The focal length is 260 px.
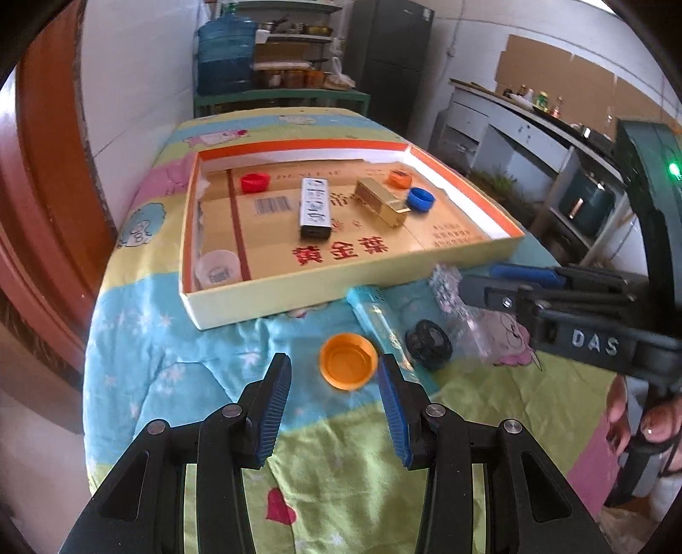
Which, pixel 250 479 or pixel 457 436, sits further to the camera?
pixel 250 479

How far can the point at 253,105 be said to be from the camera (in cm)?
146.2

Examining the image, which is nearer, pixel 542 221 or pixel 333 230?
pixel 333 230

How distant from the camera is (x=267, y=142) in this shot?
0.893 ft

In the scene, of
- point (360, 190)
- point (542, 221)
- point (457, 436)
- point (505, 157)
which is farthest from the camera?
point (505, 157)

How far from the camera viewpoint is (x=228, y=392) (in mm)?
122

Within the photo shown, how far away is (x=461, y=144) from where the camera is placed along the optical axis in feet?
4.408

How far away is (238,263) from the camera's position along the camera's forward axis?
0.171 m

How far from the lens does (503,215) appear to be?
0.775 feet

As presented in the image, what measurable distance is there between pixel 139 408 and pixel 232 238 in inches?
5.54

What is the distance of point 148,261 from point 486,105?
1592mm

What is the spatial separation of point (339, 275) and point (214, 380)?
0.299 ft

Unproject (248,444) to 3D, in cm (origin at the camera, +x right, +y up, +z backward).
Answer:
(-2.6, -4.5, -6.5)

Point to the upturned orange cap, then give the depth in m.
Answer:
(348, 360), 0.139 m

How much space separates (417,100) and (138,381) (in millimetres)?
2788

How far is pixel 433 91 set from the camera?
1749 mm

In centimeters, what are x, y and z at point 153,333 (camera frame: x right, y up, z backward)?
(-11.3, -2.6, -13.3)

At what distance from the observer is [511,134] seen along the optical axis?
0.920m
